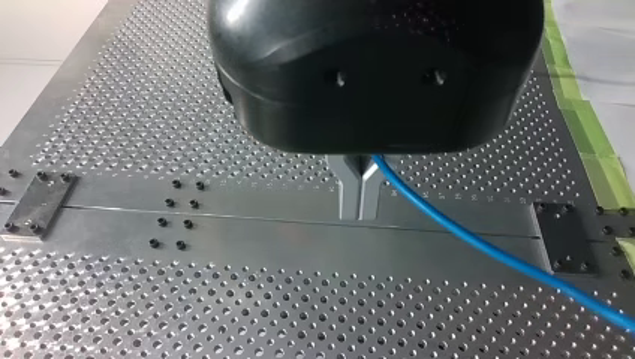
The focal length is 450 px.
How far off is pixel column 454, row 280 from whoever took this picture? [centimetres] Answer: ~49.8 cm
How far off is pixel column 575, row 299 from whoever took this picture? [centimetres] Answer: ~48.3 cm
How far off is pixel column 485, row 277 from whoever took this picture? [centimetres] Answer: ~50.2 cm
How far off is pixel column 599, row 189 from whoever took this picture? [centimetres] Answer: ~58.5 cm
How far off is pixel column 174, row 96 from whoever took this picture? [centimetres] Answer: ~69.2 cm
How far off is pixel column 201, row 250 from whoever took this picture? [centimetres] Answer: ~51.8 cm
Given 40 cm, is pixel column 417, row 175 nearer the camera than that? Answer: no
